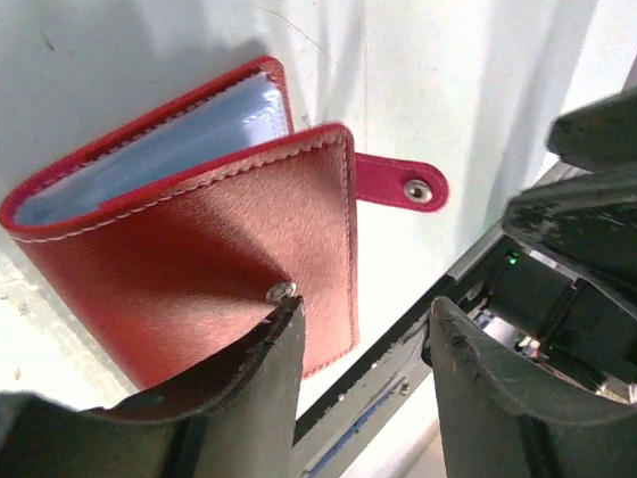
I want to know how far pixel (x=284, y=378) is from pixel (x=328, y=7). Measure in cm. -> Around 10.6 cm.
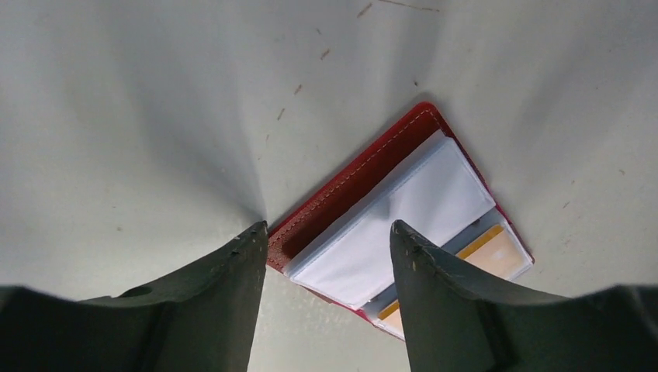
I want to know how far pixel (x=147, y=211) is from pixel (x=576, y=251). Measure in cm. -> Around 27.4 cm.
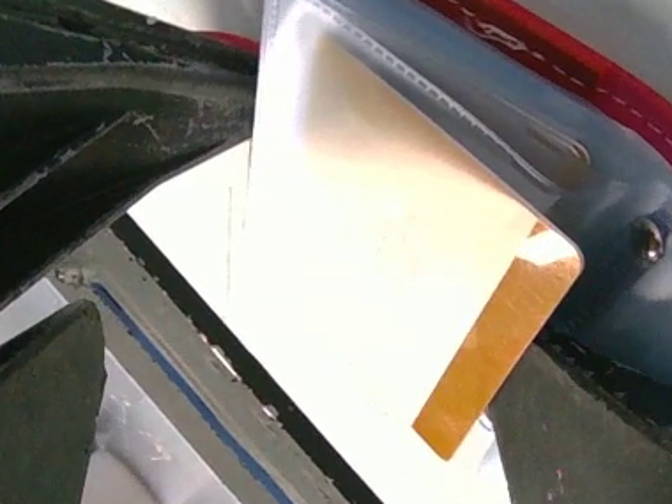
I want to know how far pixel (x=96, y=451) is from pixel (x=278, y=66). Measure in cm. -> Around 53.6 cm.
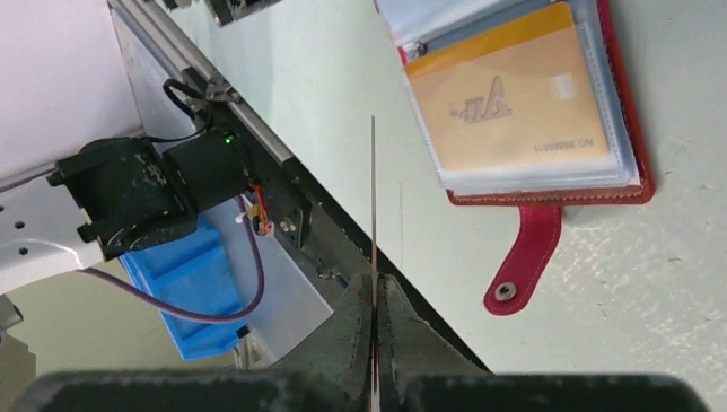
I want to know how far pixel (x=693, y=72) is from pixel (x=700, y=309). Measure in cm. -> Around 8.8 cm.
